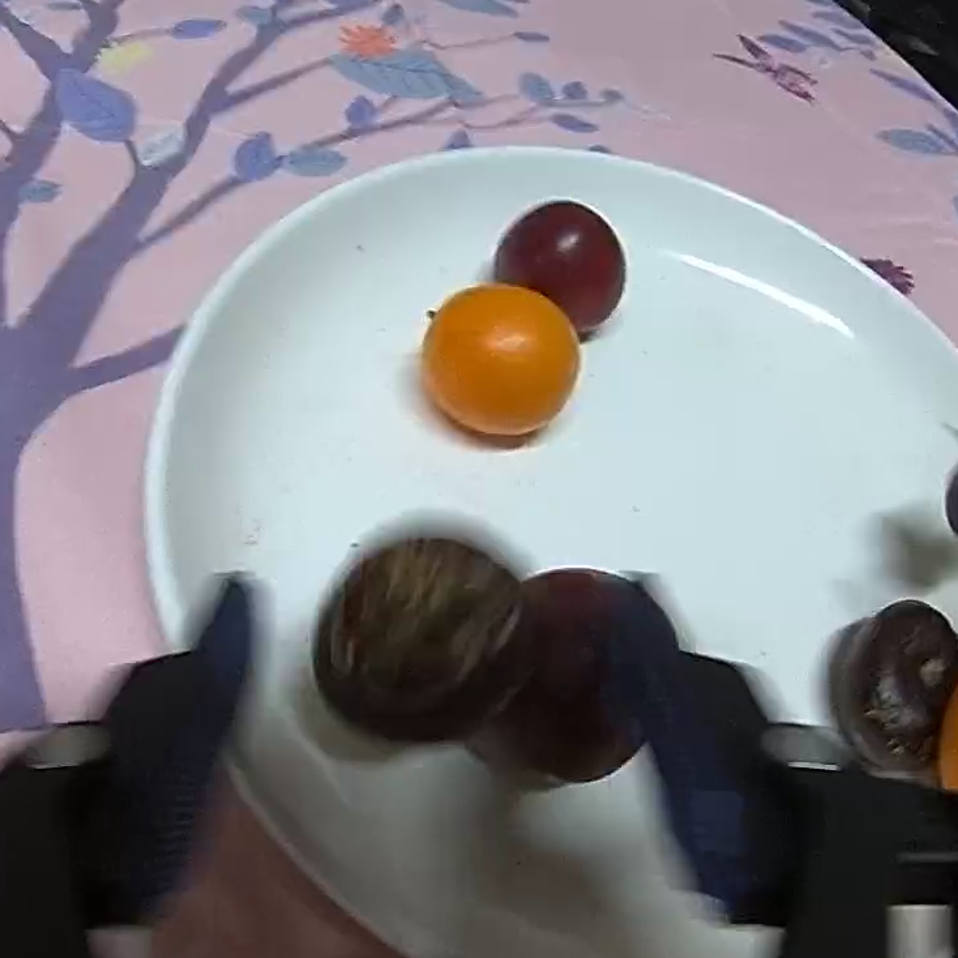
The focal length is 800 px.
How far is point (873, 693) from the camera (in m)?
0.156
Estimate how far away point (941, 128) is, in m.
0.416
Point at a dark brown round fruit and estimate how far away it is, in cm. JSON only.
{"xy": [563, 251], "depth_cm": 21.9}
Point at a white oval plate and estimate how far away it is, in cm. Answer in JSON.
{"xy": [758, 439], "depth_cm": 23.1}
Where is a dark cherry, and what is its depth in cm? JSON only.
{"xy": [556, 728], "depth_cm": 13.3}
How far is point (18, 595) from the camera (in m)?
0.162
